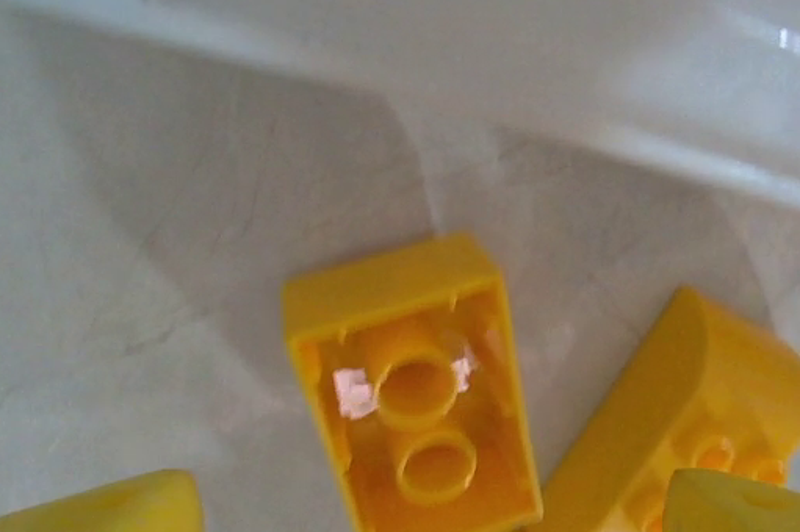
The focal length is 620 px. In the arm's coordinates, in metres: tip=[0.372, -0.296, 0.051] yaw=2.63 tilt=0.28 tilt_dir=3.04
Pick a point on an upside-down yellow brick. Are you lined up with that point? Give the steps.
Upside-down yellow brick: pixel (414, 401)
Where the gripper would land: (421, 472)
Error right in the image ≈ -0.001 m
Error up in the image ≈ 0.013 m
Image right, in the arm's axes = (cos(yaw), sin(yaw)) = (cos(2.63), sin(2.63)) = (-0.872, 0.490)
Image up, in the arm's axes = (-sin(yaw), cos(yaw)) = (-0.490, -0.872)
Move = error right × image right + error up × image up = -0.001 × (-0.872, 0.490) + 0.013 × (-0.490, -0.872) = (-0.005, -0.012) m
New position = tip + move = (0.372, -0.296) + (-0.005, -0.012) = (0.367, -0.308) m
Distance to move = √((-0.005)² + (-0.012)²) = 0.013 m
Lined up (within 0.02 m)? 0.013 < 0.02, so yes
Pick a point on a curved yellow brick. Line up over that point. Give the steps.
Curved yellow brick: pixel (688, 424)
Where the gripper would land: (421, 472)
Error right in the image ≈ 0.051 m
Error up in the image ≈ 0.000 m
Image right, in the arm's axes = (cos(yaw), sin(yaw)) = (cos(2.63), sin(2.63)) = (-0.872, 0.490)
Image up, in the arm's axes = (-sin(yaw), cos(yaw)) = (-0.490, -0.872)
Move = error right × image right + error up × image up = 0.051 × (-0.872, 0.490) + 0.000 × (-0.490, -0.872) = (-0.044, 0.025) m
New position = tip + move = (0.372, -0.296) + (-0.044, 0.025) = (0.328, -0.271) m
Distance to move = √((-0.044)² + 0.025²) = 0.051 m
Already lined up (within 0.02 m)? 0.051 ≥ 0.02, so no
